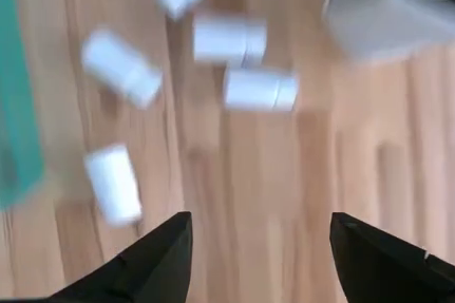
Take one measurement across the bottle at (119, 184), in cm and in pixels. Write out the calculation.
True size ≈ 4.0 cm
Edges: (94, 193), (135, 180)
Apparent size = sqrt((135 - 94)^2 + (193 - 180)^2) = 43 px
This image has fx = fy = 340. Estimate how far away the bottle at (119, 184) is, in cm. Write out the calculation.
Depth = focal length * true size / apparent size = 340 * 4.0 / 43 = 31.6 cm
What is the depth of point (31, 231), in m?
0.349
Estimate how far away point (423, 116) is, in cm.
40.0
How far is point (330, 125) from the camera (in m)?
0.385
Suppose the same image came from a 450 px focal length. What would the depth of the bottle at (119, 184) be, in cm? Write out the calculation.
Depth = focal length * true size / apparent size = 450 * 4.0 / 43 = 41.9 cm
